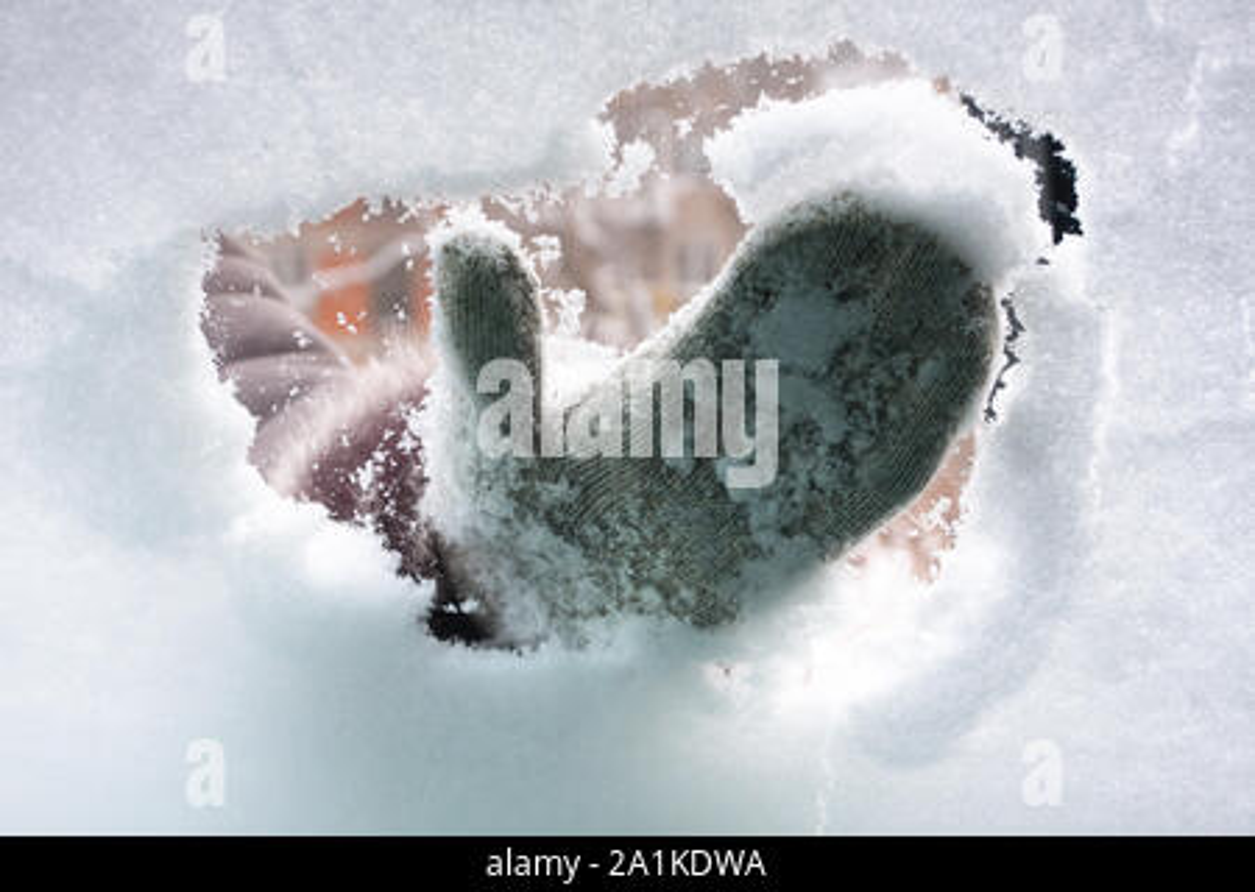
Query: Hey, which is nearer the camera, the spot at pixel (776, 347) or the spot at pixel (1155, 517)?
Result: spot at pixel (776, 347)
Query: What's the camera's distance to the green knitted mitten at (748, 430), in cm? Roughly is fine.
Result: 41
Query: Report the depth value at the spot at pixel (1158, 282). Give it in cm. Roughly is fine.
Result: 46
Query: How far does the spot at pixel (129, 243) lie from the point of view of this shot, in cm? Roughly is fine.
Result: 46
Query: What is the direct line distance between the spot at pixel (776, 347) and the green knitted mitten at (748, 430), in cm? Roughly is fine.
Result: 3
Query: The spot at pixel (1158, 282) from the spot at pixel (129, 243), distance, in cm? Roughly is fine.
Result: 37
